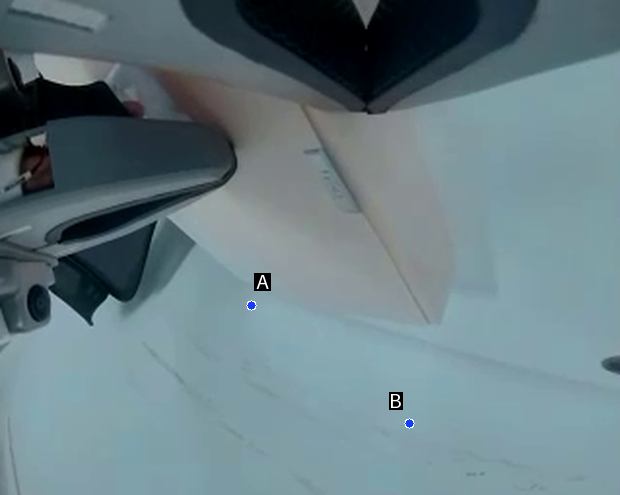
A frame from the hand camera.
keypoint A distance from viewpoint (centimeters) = 74.8
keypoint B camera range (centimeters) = 40.9
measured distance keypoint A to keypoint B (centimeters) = 47.5
